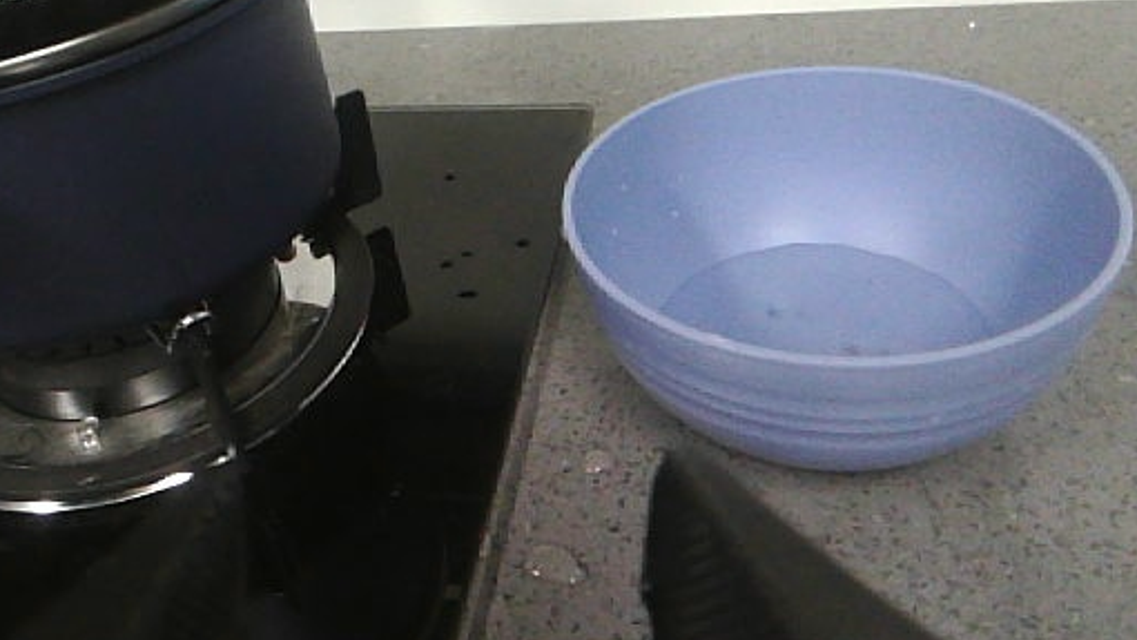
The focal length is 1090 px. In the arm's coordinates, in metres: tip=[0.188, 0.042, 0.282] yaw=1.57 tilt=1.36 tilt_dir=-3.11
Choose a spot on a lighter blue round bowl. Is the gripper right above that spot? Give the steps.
Lighter blue round bowl: pixel (846, 262)
Going straight down, the gripper lands: below the picture
Gap right in the picture ≈ 0.116 m
Gap up in the picture ≈ 0.228 m
Picture right, in the arm's axes = (cos(yaw), sin(yaw)) = (cos(1.57), sin(1.57)) = (0.001, 1.000)
Picture up, in the arm's axes = (-sin(yaw), cos(yaw)) = (-1.000, 0.001)
Move = gap right × picture right + gap up × picture up = 0.116 × (0.001, 1.000) + 0.228 × (-1.000, 0.001) = (-0.228, 0.116) m
Goal = tip + move = (0.188, 0.042) + (-0.228, 0.116) = (-0.040, 0.158) m
Distance to move = √((-0.228)² + 0.116²) = 0.256 m
Lined up (within 0.02 m)? 0.256 ≥ 0.02, so no
